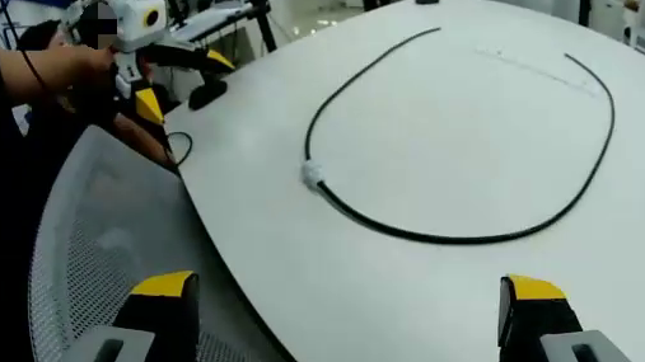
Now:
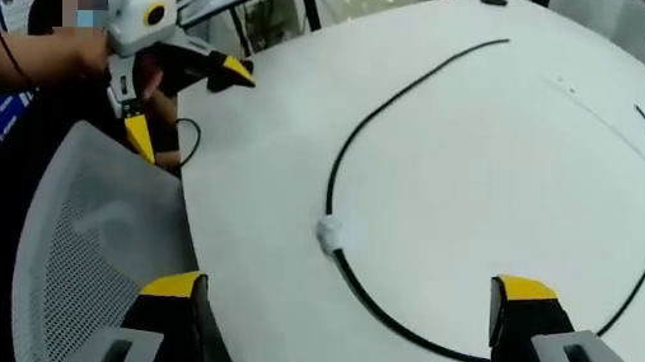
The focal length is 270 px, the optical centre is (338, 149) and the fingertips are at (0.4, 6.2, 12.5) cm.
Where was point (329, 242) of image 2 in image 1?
[312, 177]
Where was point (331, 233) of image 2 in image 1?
[313, 170]
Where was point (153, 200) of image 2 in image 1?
[159, 193]
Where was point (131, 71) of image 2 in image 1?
[135, 63]
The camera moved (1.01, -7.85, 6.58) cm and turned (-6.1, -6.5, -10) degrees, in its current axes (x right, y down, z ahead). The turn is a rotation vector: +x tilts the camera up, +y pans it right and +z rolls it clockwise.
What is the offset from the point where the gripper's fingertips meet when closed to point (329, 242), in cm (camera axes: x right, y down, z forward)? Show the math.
Same point in image 1: (312, 177)
Lens distortion: small
Without the rotation = (312, 177) rotated by (6.1, 6.5, 10) degrees = (341, 146)
Disparity in y = 146 - 242 = -96 px
Pixels from centre = 146 - 149 = -3 px
Depth = (focal length × move down - pixels from centre × move ahead) / disparity = (270 × (-7.85) - (-3) × 6.58) / (-96) = (-2119.5 - (-19.74)) / (-96) = -2099.76 / (-96) = 21.9 cm
Right of the camera ≈ -0.8 cm
Down from the camera ≈ 7.9 cm
Offset = (right, down, depth) - fingertips = (-0.8, 7.9, 21.9) - (0.4, 6.2, 12.5) = (-1.2, 1.7, 9.4) cm
Is that point where the fingertips would close? no
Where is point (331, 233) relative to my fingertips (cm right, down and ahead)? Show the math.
Same point in image 1: (313, 170)
Lens distortion: small
Without the rotation = (313, 170) rotated by (6.1, 6.5, 10) degrees = (343, 139)
Disparity in y = 139 - 233 = -94 px
Pixels from centre = 139 - 149 = -10 px
Depth = (focal length × move down - pixels from centre × move ahead) / disparity = (270 × (-7.85) - (-10) × 6.58) / (-94) = (-2119.5 - (-65.8)) / (-94) = -2053.7 / (-94) = 21.8 cm
Right of the camera ≈ -0.6 cm
Down from the camera ≈ 7.0 cm
Offset = (right, down, depth) - fingertips = (-0.6, 7.0, 21.8) - (0.4, 6.2, 12.5) = (-1.0, 0.8, 9.3) cm
Is that point where the fingertips would close? no
